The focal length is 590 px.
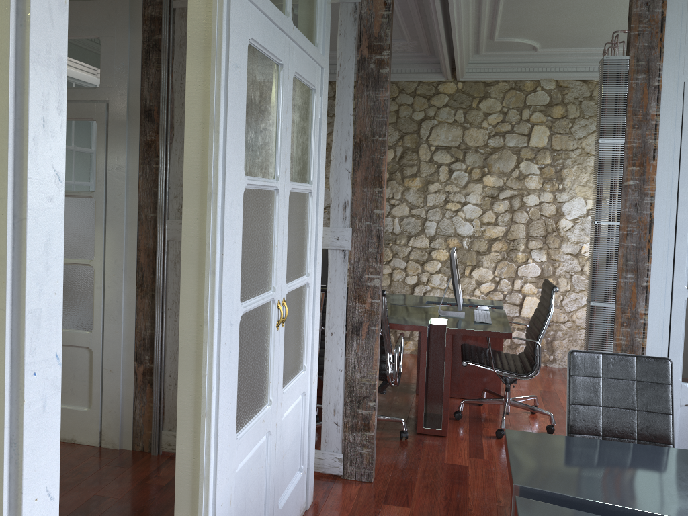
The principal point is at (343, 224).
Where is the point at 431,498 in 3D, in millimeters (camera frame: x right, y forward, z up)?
(458, 3130, -1439)

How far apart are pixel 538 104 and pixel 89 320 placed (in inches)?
174

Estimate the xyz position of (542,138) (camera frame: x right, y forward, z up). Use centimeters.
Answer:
(193, 577, 84)

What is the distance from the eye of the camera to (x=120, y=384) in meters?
3.56

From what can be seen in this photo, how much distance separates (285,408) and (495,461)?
1724 mm

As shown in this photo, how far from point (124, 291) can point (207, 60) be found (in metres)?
2.18

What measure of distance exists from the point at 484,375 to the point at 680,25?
289 centimetres

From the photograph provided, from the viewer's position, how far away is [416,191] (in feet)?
19.8

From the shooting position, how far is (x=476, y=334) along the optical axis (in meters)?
3.89

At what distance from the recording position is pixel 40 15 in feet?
3.27

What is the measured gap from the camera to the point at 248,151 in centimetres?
202

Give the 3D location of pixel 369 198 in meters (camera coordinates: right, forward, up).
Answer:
(0.14, 3.22, 0.14)

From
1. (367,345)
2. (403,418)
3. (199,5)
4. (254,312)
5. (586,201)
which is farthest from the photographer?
(586,201)

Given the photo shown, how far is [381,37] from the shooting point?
10.4 ft

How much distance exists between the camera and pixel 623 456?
215 cm

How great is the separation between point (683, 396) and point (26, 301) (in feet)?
9.62

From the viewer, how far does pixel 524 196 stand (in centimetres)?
582

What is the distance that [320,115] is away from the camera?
9.44 ft

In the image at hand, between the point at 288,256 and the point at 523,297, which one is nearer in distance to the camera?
the point at 288,256

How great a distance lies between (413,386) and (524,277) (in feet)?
5.49

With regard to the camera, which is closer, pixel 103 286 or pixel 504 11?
pixel 103 286

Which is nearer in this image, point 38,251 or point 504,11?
point 38,251

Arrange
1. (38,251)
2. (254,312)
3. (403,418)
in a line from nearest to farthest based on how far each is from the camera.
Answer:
(38,251)
(254,312)
(403,418)
